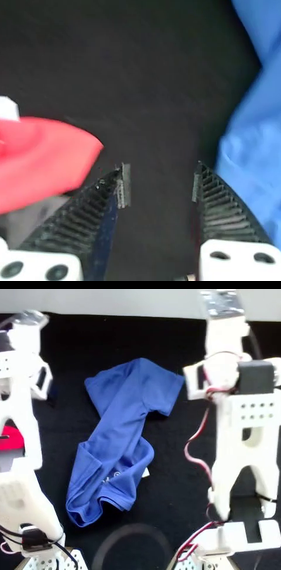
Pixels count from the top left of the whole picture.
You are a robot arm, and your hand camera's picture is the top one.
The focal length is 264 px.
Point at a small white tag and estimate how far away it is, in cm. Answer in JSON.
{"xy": [2, 107], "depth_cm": 20.1}
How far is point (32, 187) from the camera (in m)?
0.20
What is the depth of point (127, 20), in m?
0.18
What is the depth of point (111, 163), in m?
0.23
